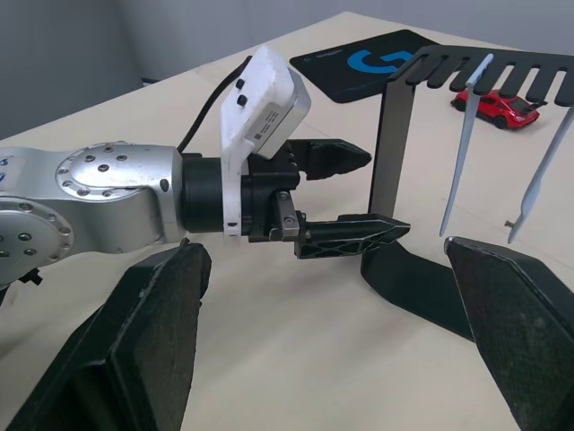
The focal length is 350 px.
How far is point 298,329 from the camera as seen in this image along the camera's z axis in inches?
10.18

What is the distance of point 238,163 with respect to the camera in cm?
19.1

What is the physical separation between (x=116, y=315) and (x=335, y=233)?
0.159 m

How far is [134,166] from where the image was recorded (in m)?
0.192

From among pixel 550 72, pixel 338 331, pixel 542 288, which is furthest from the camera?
pixel 338 331

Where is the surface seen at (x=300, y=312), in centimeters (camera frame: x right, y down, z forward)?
(1.0, 7.6, 26.9)

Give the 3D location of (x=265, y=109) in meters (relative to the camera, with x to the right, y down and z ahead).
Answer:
(-0.011, -0.050, 0.172)

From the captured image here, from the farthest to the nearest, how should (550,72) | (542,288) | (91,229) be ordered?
(91,229) > (550,72) > (542,288)

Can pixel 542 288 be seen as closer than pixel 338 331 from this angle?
Yes

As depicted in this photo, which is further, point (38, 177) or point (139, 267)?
point (38, 177)

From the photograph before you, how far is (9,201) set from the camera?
0.166 metres

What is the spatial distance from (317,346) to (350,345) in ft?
0.076

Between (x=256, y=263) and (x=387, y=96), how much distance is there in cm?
18.4

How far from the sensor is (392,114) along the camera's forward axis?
18.1 centimetres

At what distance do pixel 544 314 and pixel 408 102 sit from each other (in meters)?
0.140

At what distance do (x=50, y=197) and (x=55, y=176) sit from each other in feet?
0.052

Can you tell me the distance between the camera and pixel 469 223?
0.318m

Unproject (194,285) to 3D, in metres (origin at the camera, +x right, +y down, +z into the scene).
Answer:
(-0.023, 0.018, 0.088)

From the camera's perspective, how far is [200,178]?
20.9 centimetres

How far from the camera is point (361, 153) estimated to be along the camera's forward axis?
0.903 feet

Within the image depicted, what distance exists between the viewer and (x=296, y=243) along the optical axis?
210 mm

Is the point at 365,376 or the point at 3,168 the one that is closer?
the point at 3,168

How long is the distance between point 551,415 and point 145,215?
7.36 inches
